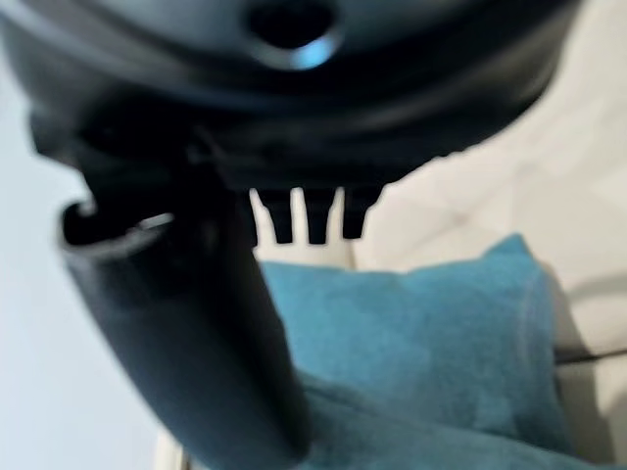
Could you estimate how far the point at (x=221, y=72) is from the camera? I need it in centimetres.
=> About 5.0 cm
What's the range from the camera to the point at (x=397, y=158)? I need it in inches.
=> About 2.8 in
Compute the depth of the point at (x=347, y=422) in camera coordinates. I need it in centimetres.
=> About 14.6 cm
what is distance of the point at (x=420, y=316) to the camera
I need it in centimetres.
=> About 27.3 cm
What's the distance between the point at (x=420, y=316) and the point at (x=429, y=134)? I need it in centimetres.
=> About 23.9 cm
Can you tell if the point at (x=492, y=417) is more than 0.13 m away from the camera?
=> Yes
